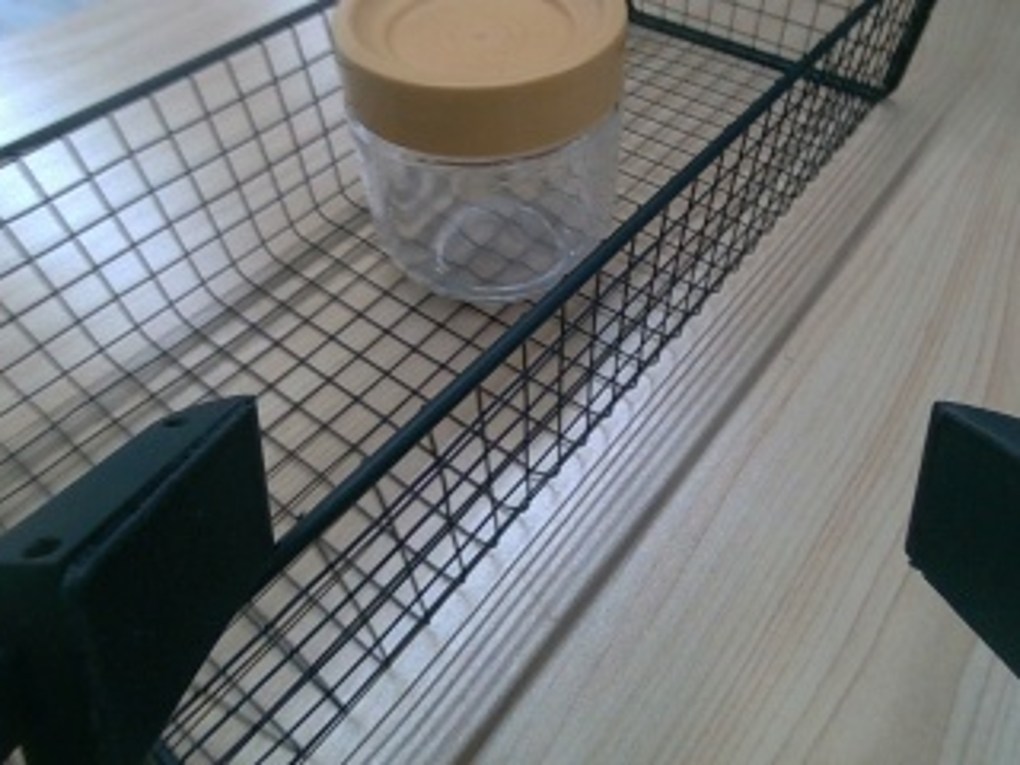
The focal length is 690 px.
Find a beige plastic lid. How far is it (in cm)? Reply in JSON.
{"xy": [479, 78], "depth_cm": 16.5}
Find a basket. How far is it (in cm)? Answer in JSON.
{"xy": [138, 272], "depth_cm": 25.6}
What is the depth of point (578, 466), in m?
0.203
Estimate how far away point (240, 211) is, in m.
0.278
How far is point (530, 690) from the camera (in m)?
0.166
